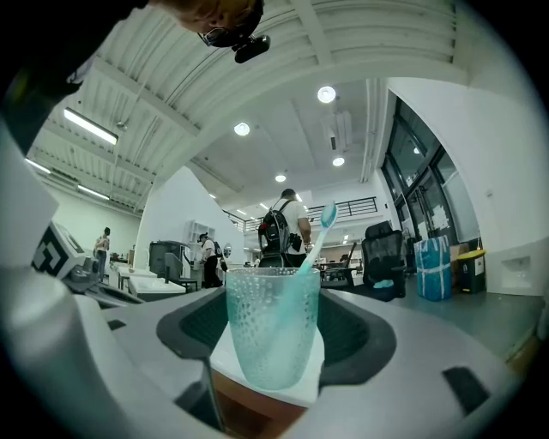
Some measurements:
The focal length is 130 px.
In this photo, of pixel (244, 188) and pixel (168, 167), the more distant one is pixel (244, 188).
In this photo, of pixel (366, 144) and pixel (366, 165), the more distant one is pixel (366, 165).
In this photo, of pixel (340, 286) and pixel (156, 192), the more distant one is pixel (156, 192).
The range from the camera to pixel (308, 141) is 15.5 feet.
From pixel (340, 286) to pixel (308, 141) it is 17.6 feet.
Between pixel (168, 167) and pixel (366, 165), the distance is 21.9 feet.
